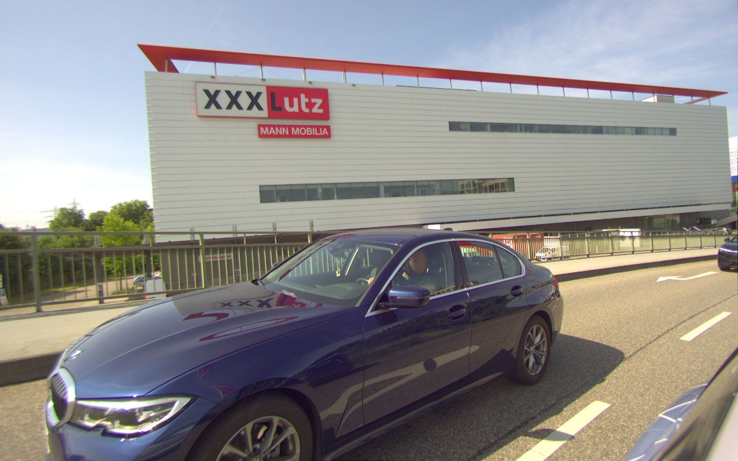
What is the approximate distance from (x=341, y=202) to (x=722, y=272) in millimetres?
46910

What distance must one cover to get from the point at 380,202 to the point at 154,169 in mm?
31186

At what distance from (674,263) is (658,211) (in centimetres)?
7023

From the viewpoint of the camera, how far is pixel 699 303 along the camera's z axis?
756 centimetres

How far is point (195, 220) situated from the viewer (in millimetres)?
50289

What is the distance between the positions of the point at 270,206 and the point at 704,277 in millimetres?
48230

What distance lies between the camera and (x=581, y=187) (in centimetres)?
7193

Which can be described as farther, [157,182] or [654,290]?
[157,182]

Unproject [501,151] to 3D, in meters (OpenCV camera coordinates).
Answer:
(23.88, -12.57, 66.39)

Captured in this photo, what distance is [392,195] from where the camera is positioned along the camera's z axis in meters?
59.4

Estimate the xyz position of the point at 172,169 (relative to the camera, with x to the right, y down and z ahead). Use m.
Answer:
(-24.90, -7.06, 49.55)

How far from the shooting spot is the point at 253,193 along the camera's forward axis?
173 ft

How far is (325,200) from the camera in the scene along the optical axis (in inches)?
2204

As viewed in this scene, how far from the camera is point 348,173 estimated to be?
57.3m

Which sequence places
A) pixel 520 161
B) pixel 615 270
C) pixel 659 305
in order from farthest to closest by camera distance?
pixel 520 161, pixel 615 270, pixel 659 305

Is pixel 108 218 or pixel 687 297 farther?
pixel 108 218

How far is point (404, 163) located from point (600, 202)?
41.5m

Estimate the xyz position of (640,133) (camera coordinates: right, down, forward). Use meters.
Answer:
(56.09, -18.10, 77.28)

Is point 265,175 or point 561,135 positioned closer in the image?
point 265,175

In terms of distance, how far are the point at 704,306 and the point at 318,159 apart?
169 ft

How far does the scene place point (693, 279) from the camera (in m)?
11.0

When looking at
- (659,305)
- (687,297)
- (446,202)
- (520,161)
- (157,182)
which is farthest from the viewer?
(520,161)

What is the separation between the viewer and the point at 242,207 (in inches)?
2057
